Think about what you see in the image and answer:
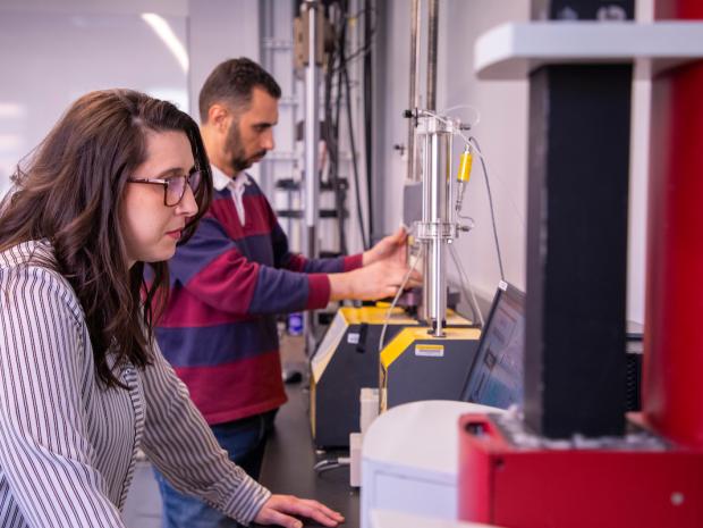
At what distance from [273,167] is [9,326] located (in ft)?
12.2

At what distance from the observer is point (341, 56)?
144 inches

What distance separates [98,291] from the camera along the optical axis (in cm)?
106

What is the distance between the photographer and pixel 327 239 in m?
4.38

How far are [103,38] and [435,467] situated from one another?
4.59 m

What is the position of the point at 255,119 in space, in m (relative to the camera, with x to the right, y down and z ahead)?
(-0.26, -0.40, 2.09)

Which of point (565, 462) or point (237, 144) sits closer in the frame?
point (565, 462)

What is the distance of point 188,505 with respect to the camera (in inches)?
71.0

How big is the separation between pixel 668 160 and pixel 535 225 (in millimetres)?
125

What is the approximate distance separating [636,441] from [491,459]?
0.39 ft

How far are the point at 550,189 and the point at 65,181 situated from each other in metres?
0.76

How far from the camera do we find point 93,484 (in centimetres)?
92

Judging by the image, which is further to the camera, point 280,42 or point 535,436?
point 280,42

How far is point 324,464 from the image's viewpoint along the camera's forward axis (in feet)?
5.01

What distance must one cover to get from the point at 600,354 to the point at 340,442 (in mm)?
1152

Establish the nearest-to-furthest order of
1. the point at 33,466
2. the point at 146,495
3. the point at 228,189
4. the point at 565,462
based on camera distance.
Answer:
1. the point at 565,462
2. the point at 33,466
3. the point at 228,189
4. the point at 146,495

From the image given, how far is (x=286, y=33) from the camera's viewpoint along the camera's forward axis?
461 cm

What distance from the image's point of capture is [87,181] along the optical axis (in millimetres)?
1069

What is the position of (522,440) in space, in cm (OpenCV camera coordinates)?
(12, 13, 55)

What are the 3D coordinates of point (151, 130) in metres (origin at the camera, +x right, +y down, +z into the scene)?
(-0.30, -0.20, 1.14)

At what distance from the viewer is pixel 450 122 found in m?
1.34

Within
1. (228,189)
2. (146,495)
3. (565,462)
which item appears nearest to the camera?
(565,462)

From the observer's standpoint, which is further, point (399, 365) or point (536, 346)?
point (399, 365)
